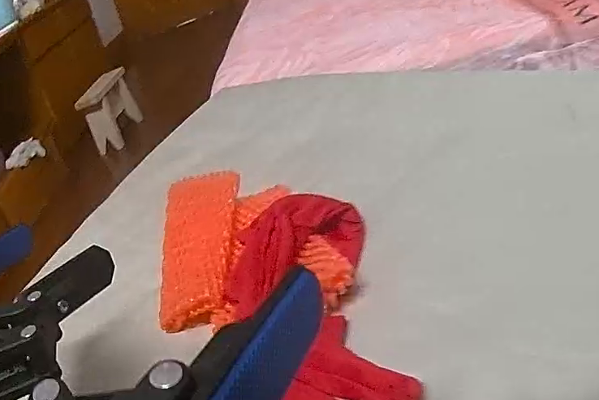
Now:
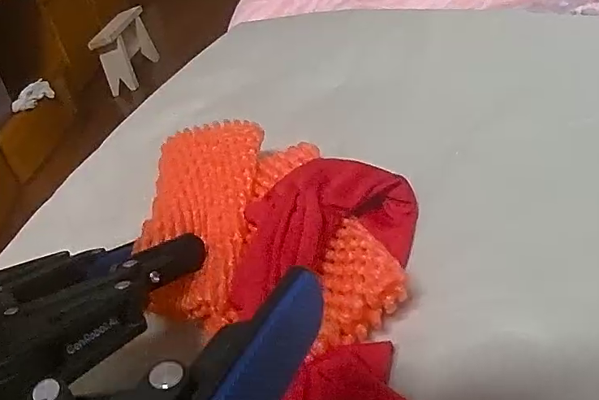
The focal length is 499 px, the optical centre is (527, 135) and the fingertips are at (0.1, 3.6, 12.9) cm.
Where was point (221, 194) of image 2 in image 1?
[209, 230]
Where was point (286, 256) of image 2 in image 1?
[268, 266]
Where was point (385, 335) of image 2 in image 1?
[339, 312]
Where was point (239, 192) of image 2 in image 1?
[223, 228]
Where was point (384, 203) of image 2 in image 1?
[339, 224]
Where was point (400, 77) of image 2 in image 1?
[355, 131]
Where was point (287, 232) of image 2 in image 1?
[268, 249]
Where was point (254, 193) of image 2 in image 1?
[234, 228]
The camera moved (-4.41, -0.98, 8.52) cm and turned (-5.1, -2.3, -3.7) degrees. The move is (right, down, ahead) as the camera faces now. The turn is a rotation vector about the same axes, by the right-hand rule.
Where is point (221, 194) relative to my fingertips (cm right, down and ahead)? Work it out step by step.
Same point in image 1: (209, 230)
Lens distortion: too large to triangulate
Depth ≈ 22.9 cm
Right of the camera ≈ -16.4 cm
Down from the camera ≈ 3.2 cm
From the fingertips = (right, down, depth) - fingertips = (-16.4, 3.2, 22.9) - (0.1, 3.6, 12.9) = (-16.5, -0.4, 10.0) cm
Between the fingers? no
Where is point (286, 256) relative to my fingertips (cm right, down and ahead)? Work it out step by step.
Same point in image 1: (268, 266)
Lens distortion: too large to triangulate
Depth ≈ 19.6 cm
Right of the camera ≈ -10.6 cm
Down from the camera ≈ 5.3 cm
From the fingertips = (right, down, depth) - fingertips = (-10.6, 5.3, 19.6) - (0.1, 3.6, 12.9) = (-10.7, 1.7, 6.7) cm
Between the fingers? no
